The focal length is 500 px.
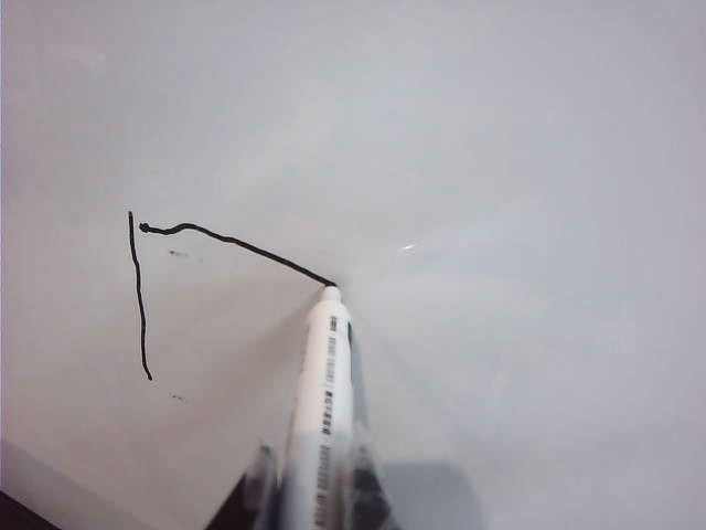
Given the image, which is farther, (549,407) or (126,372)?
(126,372)

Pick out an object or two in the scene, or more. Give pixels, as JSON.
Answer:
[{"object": "pen", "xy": [322, 409]}]

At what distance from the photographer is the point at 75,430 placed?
307mm

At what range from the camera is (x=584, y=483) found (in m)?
0.17

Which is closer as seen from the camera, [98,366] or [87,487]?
[98,366]

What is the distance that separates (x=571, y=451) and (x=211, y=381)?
15.6cm

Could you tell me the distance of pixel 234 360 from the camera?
0.22 meters

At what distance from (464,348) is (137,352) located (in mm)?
168

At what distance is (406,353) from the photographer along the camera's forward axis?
7.23 inches

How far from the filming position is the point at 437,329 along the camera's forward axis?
0.18 meters

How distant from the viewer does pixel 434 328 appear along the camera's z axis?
0.18m

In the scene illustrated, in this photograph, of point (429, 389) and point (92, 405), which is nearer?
point (429, 389)

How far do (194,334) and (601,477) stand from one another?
172 millimetres

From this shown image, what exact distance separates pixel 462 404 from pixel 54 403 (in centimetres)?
25.9

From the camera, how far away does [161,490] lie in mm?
289

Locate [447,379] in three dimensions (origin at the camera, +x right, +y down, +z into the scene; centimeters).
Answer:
(3.1, 4.1, 17.9)

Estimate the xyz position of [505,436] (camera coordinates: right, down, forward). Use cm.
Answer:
(5.1, 6.0, 17.6)

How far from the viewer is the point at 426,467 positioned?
197 millimetres
